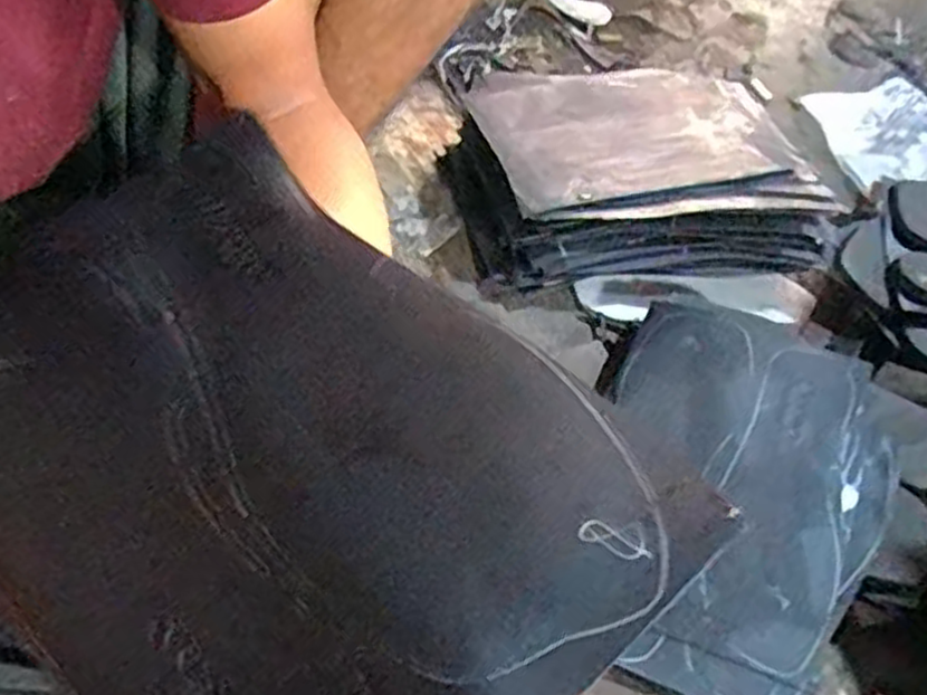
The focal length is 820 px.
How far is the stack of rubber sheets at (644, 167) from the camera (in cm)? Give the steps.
Edge pixels: (448, 187), (807, 162)
True size ~ 33.0 cm
Size in pixels = sqrt((807 - 448)**2 + (187 - 162)**2) = 360 px
Distance = focal length * true size / size in pixels = 820 * 33.0 / 360 = 75.2 cm
